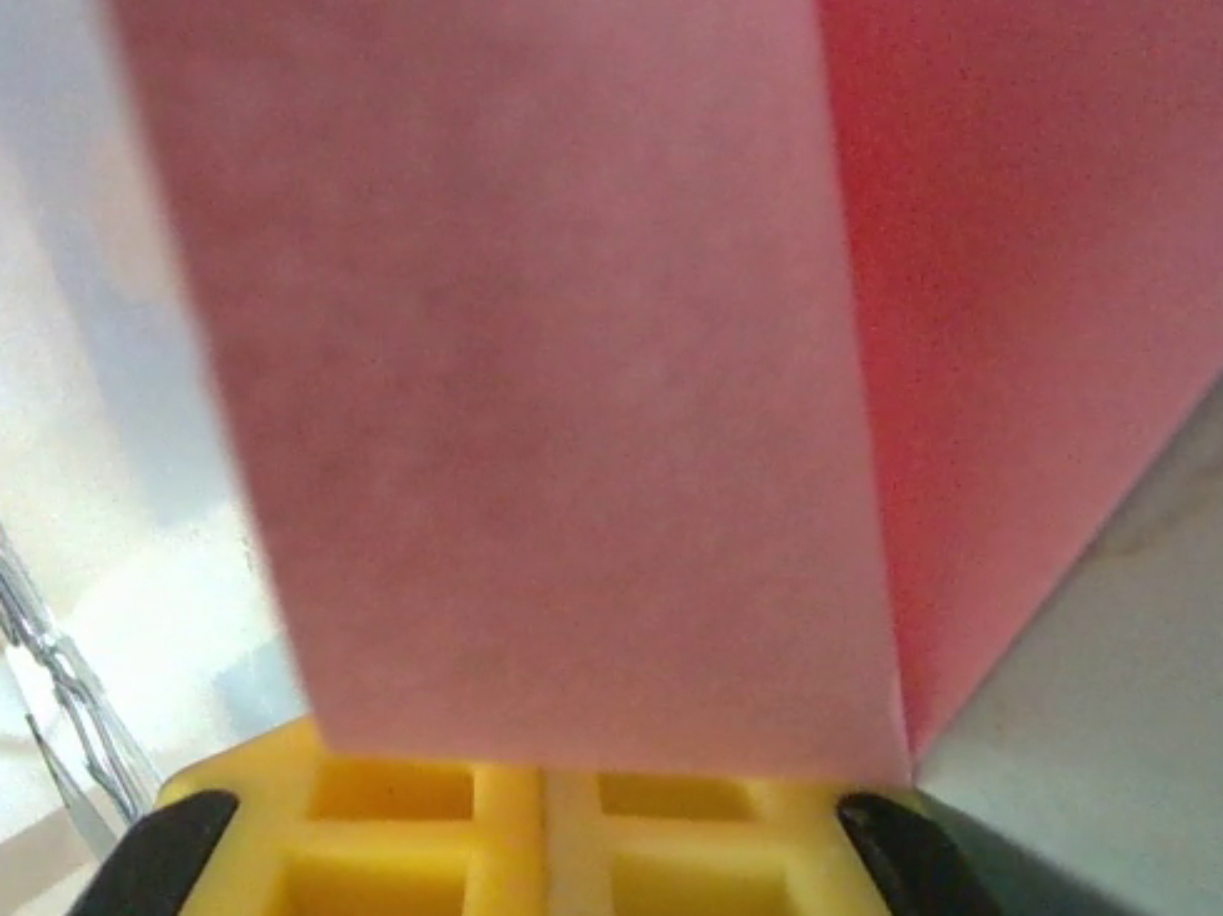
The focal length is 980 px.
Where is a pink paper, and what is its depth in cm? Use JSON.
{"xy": [490, 136], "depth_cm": 5.8}
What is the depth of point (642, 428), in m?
0.063
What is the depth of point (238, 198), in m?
0.060
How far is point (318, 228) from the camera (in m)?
0.061
